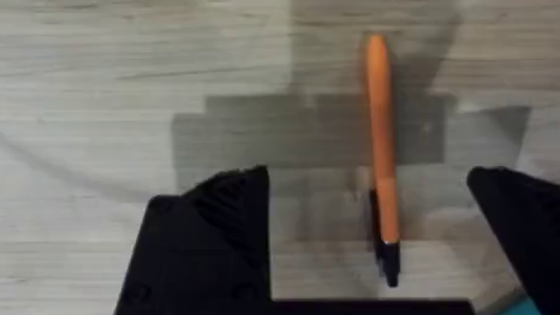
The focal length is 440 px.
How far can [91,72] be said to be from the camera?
0.199 metres

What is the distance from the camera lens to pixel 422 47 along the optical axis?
0.682ft

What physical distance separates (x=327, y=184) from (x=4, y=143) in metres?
0.162

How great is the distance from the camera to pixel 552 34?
0.211 m

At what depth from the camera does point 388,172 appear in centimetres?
22.7

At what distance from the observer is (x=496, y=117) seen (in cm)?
22.7

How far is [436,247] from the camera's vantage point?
259 millimetres

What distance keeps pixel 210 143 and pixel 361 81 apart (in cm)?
8.0

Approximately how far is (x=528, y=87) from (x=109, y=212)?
0.224 metres

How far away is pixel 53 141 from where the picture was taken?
0.692ft

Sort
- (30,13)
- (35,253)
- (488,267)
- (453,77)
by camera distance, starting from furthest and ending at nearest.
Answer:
(488,267), (35,253), (453,77), (30,13)

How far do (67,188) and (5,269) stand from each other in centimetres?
6.5

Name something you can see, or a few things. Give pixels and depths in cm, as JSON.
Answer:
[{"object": "pen", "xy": [379, 131], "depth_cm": 21.7}]

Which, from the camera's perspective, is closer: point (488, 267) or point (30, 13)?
point (30, 13)

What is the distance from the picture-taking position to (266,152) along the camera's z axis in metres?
0.224

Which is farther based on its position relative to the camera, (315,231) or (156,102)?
(315,231)

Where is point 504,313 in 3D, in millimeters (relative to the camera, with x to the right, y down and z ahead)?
(139, 97, 277)

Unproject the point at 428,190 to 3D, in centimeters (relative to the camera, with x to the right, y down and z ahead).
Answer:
(8.1, 1.8, 24.2)
